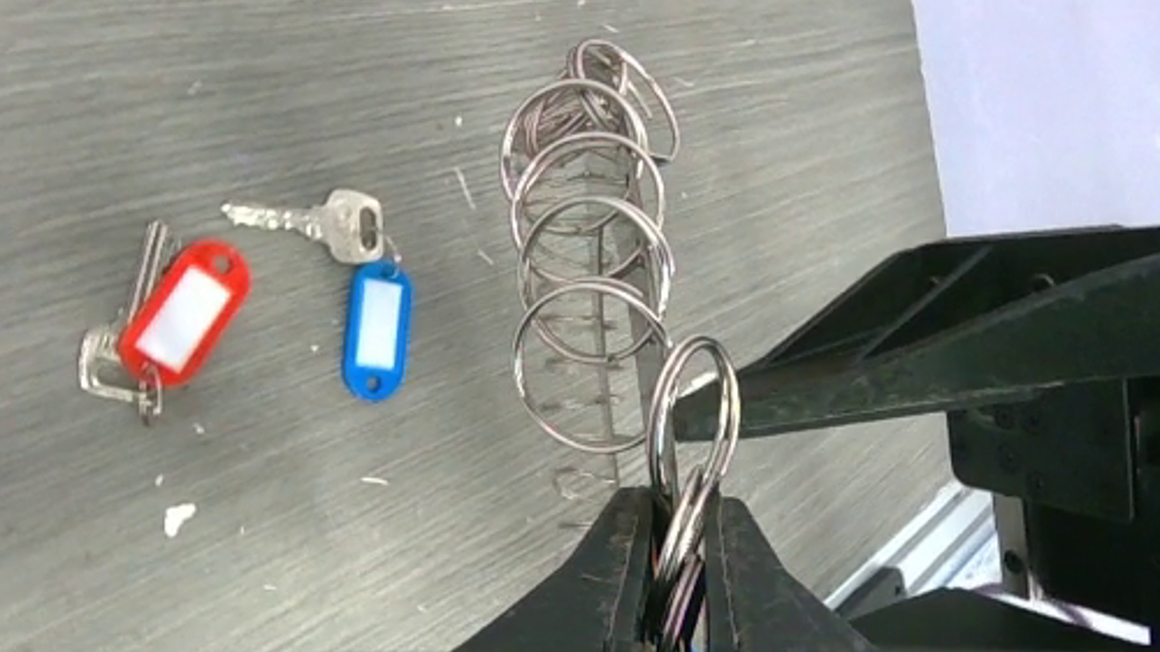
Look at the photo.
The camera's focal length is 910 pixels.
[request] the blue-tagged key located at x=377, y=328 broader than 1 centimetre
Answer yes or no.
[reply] yes
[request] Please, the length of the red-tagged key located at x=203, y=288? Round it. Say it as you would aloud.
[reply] five centimetres
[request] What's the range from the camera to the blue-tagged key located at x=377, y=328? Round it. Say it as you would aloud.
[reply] thirty-one centimetres
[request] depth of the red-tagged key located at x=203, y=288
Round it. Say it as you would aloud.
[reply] twenty-seven centimetres
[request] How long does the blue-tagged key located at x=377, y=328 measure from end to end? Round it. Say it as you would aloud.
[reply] five centimetres
